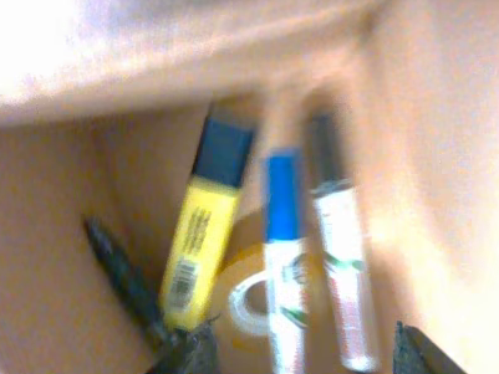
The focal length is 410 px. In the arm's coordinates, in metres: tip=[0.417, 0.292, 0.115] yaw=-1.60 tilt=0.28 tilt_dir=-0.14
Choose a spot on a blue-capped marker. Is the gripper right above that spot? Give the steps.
Blue-capped marker: pixel (284, 287)
Where the gripper would land: (302, 238)
Offset right in the picture ≈ -0.008 m
Offset up in the picture ≈ -0.023 m
Picture right, in the arm's axes = (cos(yaw), sin(yaw)) = (cos(-1.60), sin(-1.60)) = (-0.029, -1.000)
Picture up, in the arm's axes = (-sin(yaw), cos(yaw)) = (1.000, -0.029)
Move = offset right · picture right + offset up · picture up = -0.008 · (-0.029, -1.000) + (-0.023) · (1.000, -0.029) = (-0.023, 0.009) m
New position = tip + move = (0.417, 0.292) + (-0.023, 0.009) = (0.394, 0.301) m
Distance to move = √((-0.023)² + 0.009²) = 0.025 m
Lined up (within 0.02 m)? 0.025 ≥ 0.02, so no
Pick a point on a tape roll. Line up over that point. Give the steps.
Tape roll: pixel (248, 301)
Where the gripper would land: (302, 238)
Offset right in the picture ≈ -0.028 m
Offset up in the picture ≈ -0.038 m
Picture right, in the arm's axes = (cos(yaw), sin(yaw)) = (cos(-1.60), sin(-1.60)) = (-0.029, -1.000)
Picture up, in the arm's axes = (-sin(yaw), cos(yaw)) = (1.000, -0.029)
Move = offset right · picture right + offset up · picture up = -0.028 · (-0.029, -1.000) + (-0.038) · (1.000, -0.029) = (-0.037, 0.029) m
New position = tip + move = (0.417, 0.292) + (-0.037, 0.029) = (0.380, 0.321) m
Distance to move = √((-0.037)² + 0.029²) = 0.047 m
Lined up to begin with (within 0.02 m)? 0.047 ≥ 0.02, so no
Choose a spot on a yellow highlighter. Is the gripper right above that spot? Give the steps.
Yellow highlighter: pixel (203, 229)
Where the gripper would land: (302, 238)
Offset right in the picture ≈ -0.049 m
Offset up in the picture ≈ 0.003 m
Picture right, in the arm's axes = (cos(yaw), sin(yaw)) = (cos(-1.60), sin(-1.60)) = (-0.029, -1.000)
Picture up, in the arm's axes = (-sin(yaw), cos(yaw)) = (1.000, -0.029)
Move = offset right · picture right + offset up · picture up = -0.049 · (-0.029, -1.000) + 0.003 · (1.000, -0.029) = (0.004, 0.049) m
New position = tip + move = (0.417, 0.292) + (0.004, 0.049) = (0.421, 0.341) m
Distance to move = √(0.004² + 0.049²) = 0.049 m
Lined up (within 0.02 m)? 0.049 ≥ 0.02, so no
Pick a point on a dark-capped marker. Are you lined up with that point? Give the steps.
Dark-capped marker: pixel (344, 273)
Where the gripper would land: (302, 238)
Offset right in the picture ≈ 0.022 m
Offset up in the picture ≈ -0.022 m
Picture right, in the arm's axes = (cos(yaw), sin(yaw)) = (cos(-1.60), sin(-1.60)) = (-0.029, -1.000)
Picture up, in the arm's axes = (-sin(yaw), cos(yaw)) = (1.000, -0.029)
Move = offset right · picture right + offset up · picture up = 0.022 · (-0.029, -1.000) + (-0.022) · (1.000, -0.029) = (-0.023, -0.021) m
New position = tip + move = (0.417, 0.292) + (-0.023, -0.021) = (0.394, 0.271) m
Distance to move = √((-0.023)² + (-0.021)²) = 0.031 m
Lined up (within 0.02 m)? 0.031 ≥ 0.02, so no
